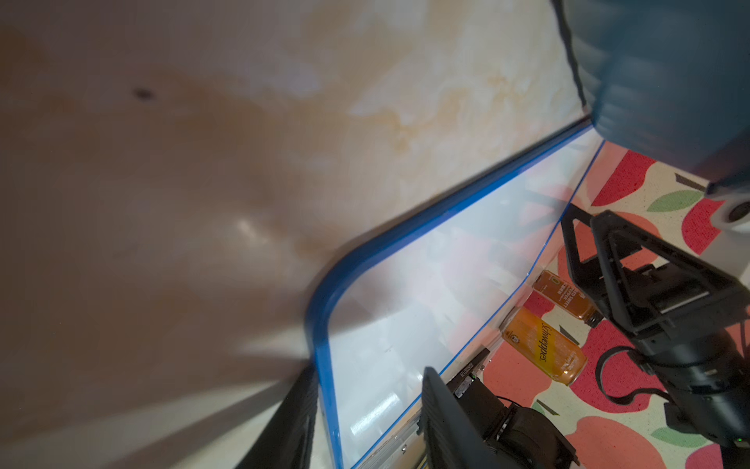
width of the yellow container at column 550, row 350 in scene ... 6 centimeters
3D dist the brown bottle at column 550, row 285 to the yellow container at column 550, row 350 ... 12 centimeters
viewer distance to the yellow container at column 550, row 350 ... 41 centimeters
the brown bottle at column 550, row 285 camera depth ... 48 centimeters
